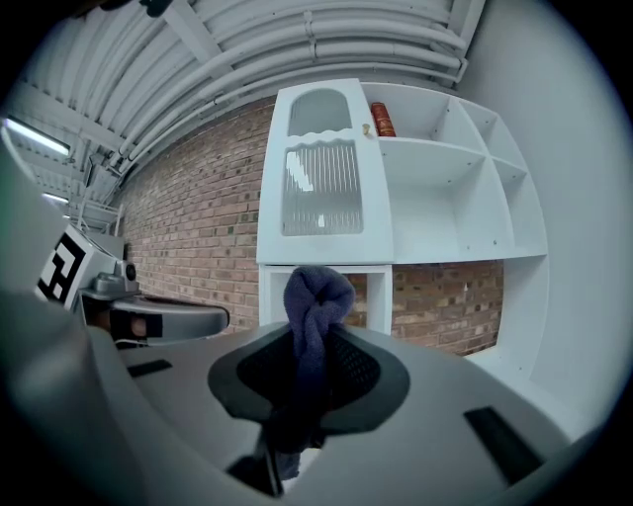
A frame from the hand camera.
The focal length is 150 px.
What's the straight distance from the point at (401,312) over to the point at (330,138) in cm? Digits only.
66.3
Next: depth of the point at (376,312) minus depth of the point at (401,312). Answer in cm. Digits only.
-19.1
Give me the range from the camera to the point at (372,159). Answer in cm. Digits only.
30.4
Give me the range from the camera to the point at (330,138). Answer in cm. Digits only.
32.7
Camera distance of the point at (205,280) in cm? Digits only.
72.4
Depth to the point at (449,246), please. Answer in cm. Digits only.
47.6
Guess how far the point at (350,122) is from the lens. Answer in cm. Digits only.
32.7
